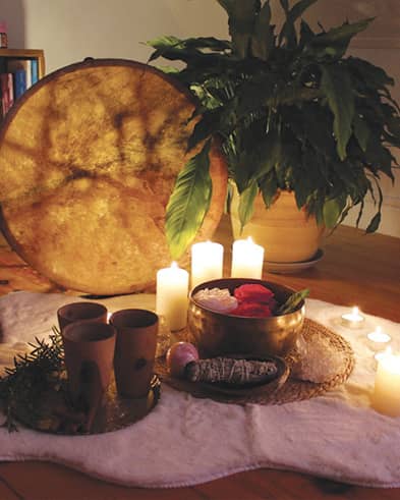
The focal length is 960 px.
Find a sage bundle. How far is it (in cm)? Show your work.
Pixel: (231, 371)
Edges: (185, 371), (277, 371)
Apparent size = 277 − 185 = 92 px
True size ≈ 13.3 cm
Depth = focal length × true size ÷ apparent size = 960 × 13.3 ÷ 92 = 138.8 cm
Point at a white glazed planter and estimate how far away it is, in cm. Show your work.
Pixel: (280, 229)
Edges: (231, 208), (319, 245)
Apparent size = √((319 − 231)² + (245 − 208)²) = 95 px
True size ≈ 20.3 cm
Depth = focal length × true size ÷ apparent size = 960 × 20.3 ÷ 95 = 205.1 cm
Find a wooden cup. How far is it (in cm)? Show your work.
Pixel: (89, 364)
Edges: (88, 429), (89, 321)
Apparent size = √((89 − 88)² + (429 − 321)²) = 108 px
True size ≈ 14.6 cm
Depth = focal length × true size ÷ apparent size = 960 × 14.6 ÷ 108 = 129.8 cm
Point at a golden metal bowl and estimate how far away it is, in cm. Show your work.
Pixel: (241, 327)
Edges: (188, 324), (301, 325)
Apparent size = √((301 − 188)² + (325 − 324)²) = 113 px
True size ≈ 17.0 cm
Depth = focal length × true size ÷ apparent size = 960 × 17.0 ÷ 113 = 144.4 cm
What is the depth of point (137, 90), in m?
1.800
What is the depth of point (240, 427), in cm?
134.7
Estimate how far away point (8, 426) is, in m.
1.303
